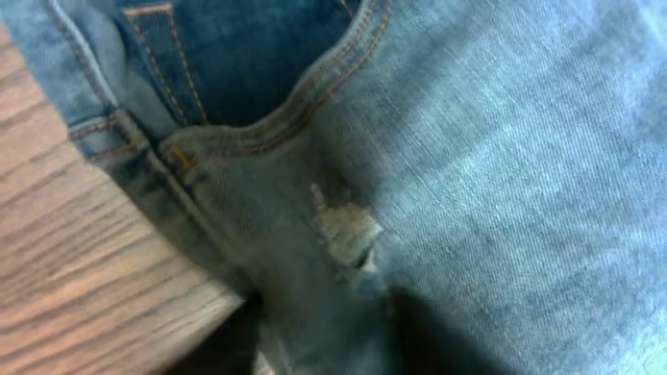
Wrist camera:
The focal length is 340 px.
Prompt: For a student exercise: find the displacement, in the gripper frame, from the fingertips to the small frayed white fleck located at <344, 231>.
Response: Right: 0.4 cm, up: 1.5 cm and forward: 1.8 cm

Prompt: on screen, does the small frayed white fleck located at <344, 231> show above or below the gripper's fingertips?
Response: Above

